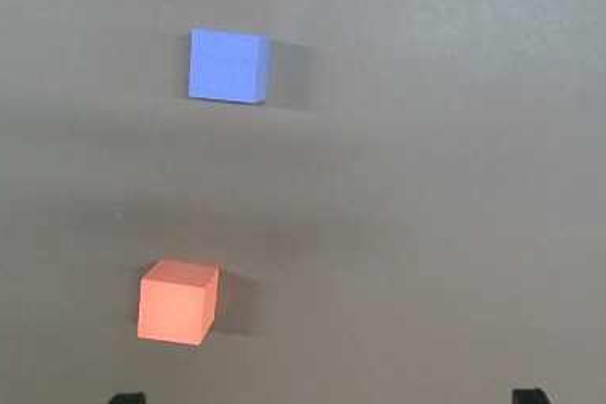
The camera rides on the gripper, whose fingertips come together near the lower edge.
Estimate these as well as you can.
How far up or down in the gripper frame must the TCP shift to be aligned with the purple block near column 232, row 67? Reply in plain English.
In gripper coordinates, the vertical delta from the gripper's pointing axis to the purple block near column 232, row 67 is 11.1 centimeters up.

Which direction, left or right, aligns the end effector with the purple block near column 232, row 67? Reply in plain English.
To bring the tool in line with the purple block near column 232, row 67, nudge it left.

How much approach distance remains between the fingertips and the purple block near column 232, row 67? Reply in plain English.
Looking down the gripper's axis, the fingertips are behind the purple block near column 232, row 67 by 40.7 centimeters.

